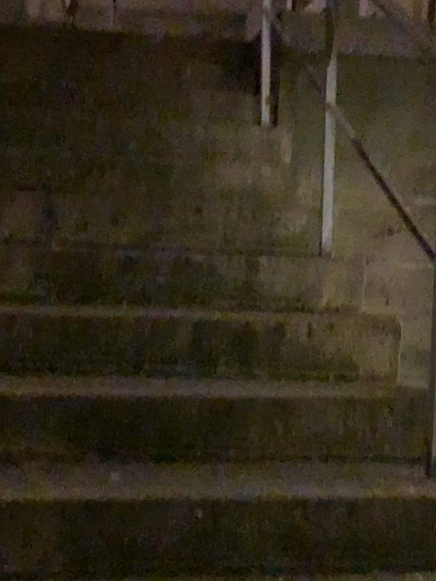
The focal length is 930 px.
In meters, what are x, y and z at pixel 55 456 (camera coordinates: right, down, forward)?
(-0.38, 0.38, 2.12)

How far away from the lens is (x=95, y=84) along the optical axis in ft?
14.2

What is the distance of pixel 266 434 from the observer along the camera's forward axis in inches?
91.0

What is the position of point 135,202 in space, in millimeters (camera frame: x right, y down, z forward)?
(-295, -311, 3335)

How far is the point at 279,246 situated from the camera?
10.4 ft

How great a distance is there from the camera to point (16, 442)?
2144 mm

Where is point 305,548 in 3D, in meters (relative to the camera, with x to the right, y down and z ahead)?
(0.19, 0.54, 1.92)

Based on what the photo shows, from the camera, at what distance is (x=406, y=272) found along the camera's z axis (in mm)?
4221

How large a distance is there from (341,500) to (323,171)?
1396 mm

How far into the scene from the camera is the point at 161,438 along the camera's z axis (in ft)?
7.33

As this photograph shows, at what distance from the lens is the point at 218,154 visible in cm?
379

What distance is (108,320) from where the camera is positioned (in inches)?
104

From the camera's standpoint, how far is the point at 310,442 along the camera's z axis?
232cm
